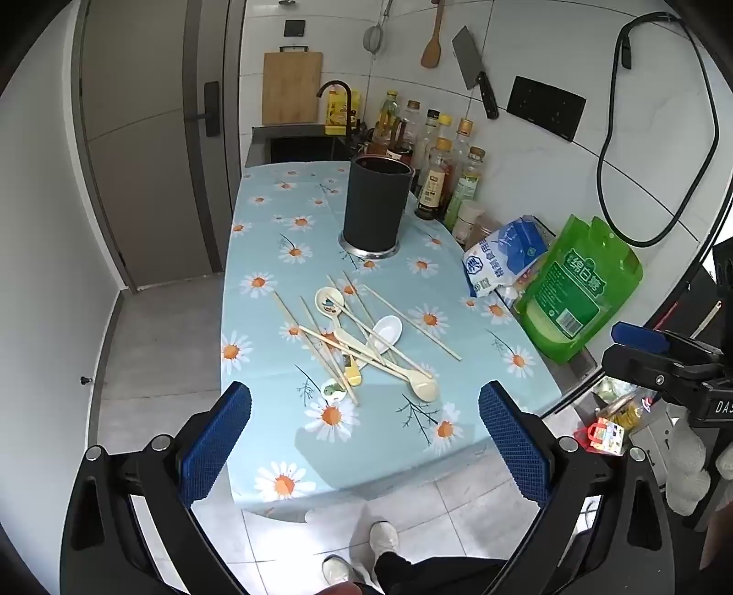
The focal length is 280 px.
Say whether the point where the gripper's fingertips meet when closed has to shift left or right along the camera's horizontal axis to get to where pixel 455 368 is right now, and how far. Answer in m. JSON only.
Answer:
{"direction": "right", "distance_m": 0.120}

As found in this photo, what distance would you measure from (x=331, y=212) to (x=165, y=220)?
4.020 feet

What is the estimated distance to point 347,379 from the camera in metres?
0.332

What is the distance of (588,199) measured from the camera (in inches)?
12.82

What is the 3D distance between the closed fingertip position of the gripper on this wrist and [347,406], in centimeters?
20.4

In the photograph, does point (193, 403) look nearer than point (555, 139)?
No

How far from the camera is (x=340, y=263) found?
48.8 centimetres

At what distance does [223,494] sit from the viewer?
0.842 metres

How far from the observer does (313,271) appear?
1.528 feet

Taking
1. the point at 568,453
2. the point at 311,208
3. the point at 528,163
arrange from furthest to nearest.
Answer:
the point at 311,208, the point at 528,163, the point at 568,453

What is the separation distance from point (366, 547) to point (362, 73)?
6.605ft

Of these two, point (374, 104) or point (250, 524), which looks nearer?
point (250, 524)

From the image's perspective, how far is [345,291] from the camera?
444 mm

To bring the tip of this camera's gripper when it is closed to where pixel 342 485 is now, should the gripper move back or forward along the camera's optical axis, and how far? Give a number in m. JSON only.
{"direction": "forward", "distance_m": 0.120}

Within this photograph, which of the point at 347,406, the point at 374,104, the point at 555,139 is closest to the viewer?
the point at 347,406

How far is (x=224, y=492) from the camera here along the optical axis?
0.849m

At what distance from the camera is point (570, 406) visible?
50.98 inches

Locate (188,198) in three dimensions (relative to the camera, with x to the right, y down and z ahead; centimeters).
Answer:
(-94.3, -56.7, 118.6)

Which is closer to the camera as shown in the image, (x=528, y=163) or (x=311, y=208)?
(x=528, y=163)

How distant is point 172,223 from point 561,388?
1.755 meters

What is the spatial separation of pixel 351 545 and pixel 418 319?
0.975 metres

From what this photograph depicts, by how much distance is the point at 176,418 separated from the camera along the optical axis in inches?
39.65

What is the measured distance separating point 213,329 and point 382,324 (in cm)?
130.6

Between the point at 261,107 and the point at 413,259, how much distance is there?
1.091 metres

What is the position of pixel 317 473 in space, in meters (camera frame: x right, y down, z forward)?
(-0.054, 0.174, 0.256)

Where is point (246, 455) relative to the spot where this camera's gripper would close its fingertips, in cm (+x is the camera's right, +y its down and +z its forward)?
(-13.2, 12.5, 12.4)

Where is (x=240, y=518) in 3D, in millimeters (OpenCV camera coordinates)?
(-501, 828, 792)
